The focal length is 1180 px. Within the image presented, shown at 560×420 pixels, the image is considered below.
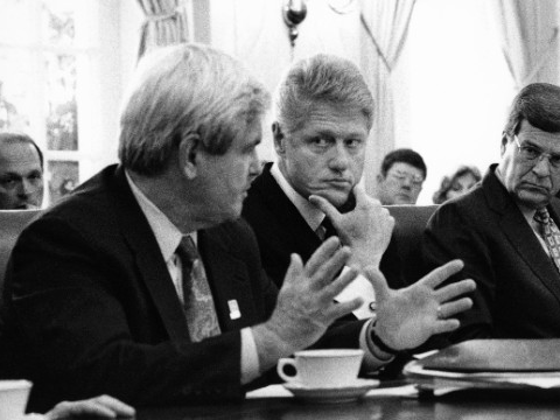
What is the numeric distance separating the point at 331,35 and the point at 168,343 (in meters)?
5.85

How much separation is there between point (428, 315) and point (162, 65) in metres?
0.67

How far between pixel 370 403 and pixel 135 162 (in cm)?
71

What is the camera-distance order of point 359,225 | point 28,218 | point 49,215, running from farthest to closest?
point 359,225 → point 28,218 → point 49,215

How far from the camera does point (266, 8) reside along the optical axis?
7.25 meters

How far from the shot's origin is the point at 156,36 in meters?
6.42

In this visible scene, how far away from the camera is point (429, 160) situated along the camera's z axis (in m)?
8.25

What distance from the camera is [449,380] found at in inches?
70.4

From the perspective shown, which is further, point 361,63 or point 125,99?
point 361,63

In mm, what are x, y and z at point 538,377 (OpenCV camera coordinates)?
(382, 248, 1742)

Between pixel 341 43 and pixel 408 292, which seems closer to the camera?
pixel 408 292

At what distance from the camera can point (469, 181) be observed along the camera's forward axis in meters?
7.04

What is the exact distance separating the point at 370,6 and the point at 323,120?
5.00 m

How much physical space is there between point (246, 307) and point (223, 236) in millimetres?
172

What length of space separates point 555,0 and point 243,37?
8.94 ft

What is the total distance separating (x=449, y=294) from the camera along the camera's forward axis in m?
2.13

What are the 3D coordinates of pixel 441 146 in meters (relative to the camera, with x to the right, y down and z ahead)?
(1.14, -0.45, 8.31)

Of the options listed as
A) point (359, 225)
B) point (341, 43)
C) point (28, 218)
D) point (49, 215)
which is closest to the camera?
point (49, 215)

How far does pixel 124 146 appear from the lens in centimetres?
225

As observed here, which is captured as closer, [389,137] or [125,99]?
[125,99]

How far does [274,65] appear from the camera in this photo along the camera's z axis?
7.25 m

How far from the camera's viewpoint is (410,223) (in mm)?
3377

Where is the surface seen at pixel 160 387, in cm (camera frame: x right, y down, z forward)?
(-19, 29, 192)
